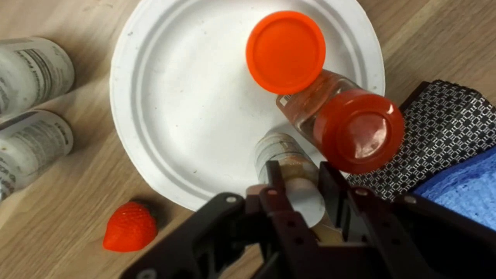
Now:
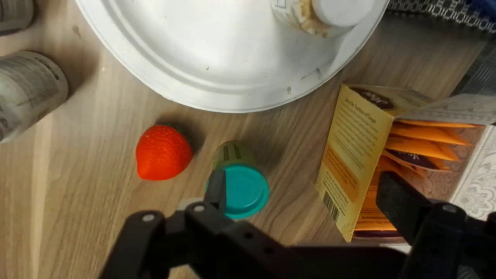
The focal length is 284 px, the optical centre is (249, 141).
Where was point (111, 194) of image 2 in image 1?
[68, 239]
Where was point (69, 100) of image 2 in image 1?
[68, 156]
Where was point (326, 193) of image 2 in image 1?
out of view
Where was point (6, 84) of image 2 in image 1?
[26, 156]
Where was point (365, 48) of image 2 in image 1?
hidden
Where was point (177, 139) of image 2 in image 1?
[148, 223]
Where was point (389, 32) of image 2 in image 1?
hidden
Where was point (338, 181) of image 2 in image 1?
out of view
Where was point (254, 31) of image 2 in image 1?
[242, 157]
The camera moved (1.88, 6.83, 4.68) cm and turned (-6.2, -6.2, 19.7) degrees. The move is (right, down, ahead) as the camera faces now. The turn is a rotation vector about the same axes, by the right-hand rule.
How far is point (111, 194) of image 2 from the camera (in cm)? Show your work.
In image 1: (68, 239)
Lens distortion: small
Corrected for the turn = (68, 239) rotated by (6.2, 6.2, -19.7) degrees = (148, 247)
Shift in y = 247 - 194 = 53 px
Pixels from centre = 247 - 141 = 106 px
Depth = (focal length × move down - pixels from centre × move ahead) / shift = (284 × 6.83 - 106 × 4.68) / 53 = (1939.72 - 496.08) / 53 = 1443.64 / 53 = 27.2 cm
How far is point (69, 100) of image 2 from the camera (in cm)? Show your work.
In image 1: (68, 156)
Lens distortion: small
Corrected for the turn = (68, 156) rotated by (6.2, 6.2, -19.7) degrees = (119, 177)
Shift in y = 177 - 100 = 77 px
Pixels from centre = 177 - 141 = 36 px
Depth = (focal length × move down - pixels from centre × move ahead) / shift = (284 × 6.83 - 36 × 4.68) / 77 = (1939.72 - 168.48) / 77 = 1771.24 / 77 = 23.0 cm
